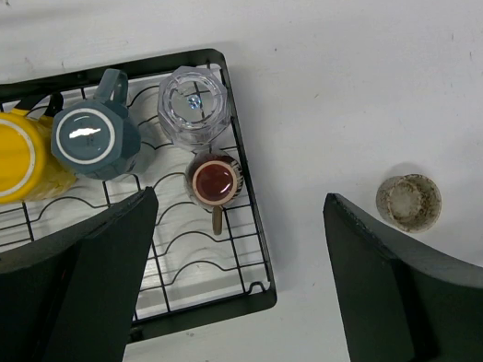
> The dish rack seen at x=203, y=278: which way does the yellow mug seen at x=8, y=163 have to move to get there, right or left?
right
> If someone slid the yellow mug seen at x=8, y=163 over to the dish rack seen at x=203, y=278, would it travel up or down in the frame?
down
